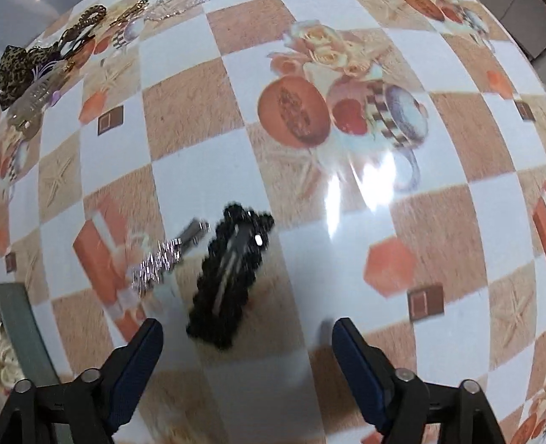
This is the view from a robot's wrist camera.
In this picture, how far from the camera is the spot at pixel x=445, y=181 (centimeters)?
~13.4 cm
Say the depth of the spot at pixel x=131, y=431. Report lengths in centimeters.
~13.0 cm
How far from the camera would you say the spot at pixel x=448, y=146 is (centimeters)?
~13.6 cm
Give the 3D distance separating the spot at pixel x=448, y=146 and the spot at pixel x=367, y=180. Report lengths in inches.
~2.7 in
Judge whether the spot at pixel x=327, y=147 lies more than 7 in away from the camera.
No
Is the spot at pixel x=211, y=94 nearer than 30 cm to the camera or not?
Yes
